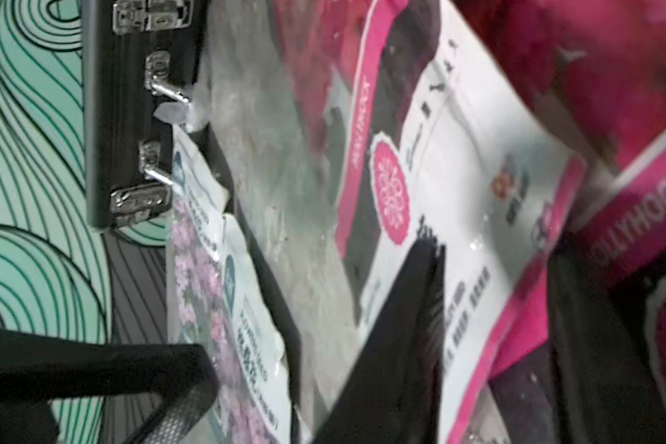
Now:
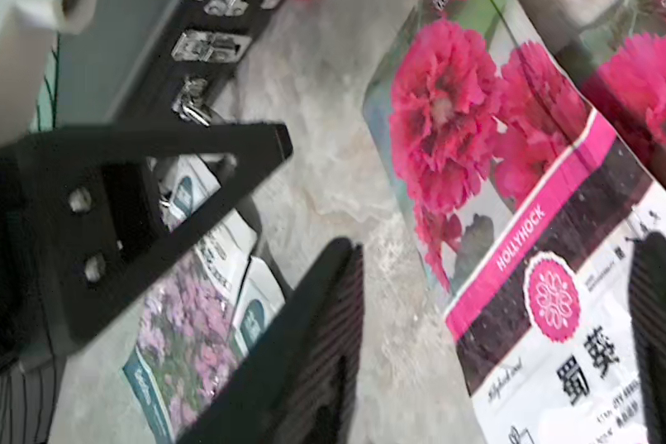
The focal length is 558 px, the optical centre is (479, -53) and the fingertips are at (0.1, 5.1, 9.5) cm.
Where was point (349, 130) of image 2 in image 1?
[264, 58]
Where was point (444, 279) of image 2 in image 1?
[327, 192]
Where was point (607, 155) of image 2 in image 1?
out of view
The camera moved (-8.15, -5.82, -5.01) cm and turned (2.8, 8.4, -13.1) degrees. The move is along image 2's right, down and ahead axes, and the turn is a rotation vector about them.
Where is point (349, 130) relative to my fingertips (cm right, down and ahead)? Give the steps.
Match in image 1: (264, 58)
Lens distortion: small
Corrected for the turn = (264, 58) rotated by (-2.8, -8.4, 13.1) degrees = (136, 30)
Shift in x = 136 - 349 = -213 px
Pixels from centre = 136 - 479 = -343 px
Depth = (focal length * move right - pixels from centre * move ahead) / shift = (558 * (-8.15) - (-343) * (-5.01)) / (-213) = (-4547.7 - 1718.43) / (-213) = -6266.13 / (-213) = 29.4 cm
Right of the camera: about -6.8 cm
Down from the camera: about 9.0 cm
From the fingertips = (right, down, depth) - fingertips = (-6.8, 9.0, 29.4) - (0.1, 5.1, 9.5) = (-6.9, 3.9, 19.9) cm
Would the fingertips close on that exact spot? no
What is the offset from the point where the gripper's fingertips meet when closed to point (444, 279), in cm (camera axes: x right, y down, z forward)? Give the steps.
Match in image 1: (327, 192)
Lens distortion: small
Corrected for the turn = (327, 192) rotated by (-2.8, -8.4, 13.1) degrees = (170, 187)
Shift in x = 170 - 444 = -274 px
Pixels from centre = 170 - 479 = -309 px
Depth = (focal length * move right - pixels from centre * move ahead) / shift = (558 * (-8.15) - (-309) * (-5.01)) / (-274) = (-4547.7 - 1548.09) / (-274) = -6095.79 / (-274) = 22.2 cm
Right of the camera: about -1.4 cm
Down from the camera: about 12.3 cm
From the fingertips = (right, down, depth) - fingertips = (-1.4, 12.3, 22.2) - (0.1, 5.1, 9.5) = (-1.5, 7.2, 12.7) cm
Would the fingertips close on that exact spot? no
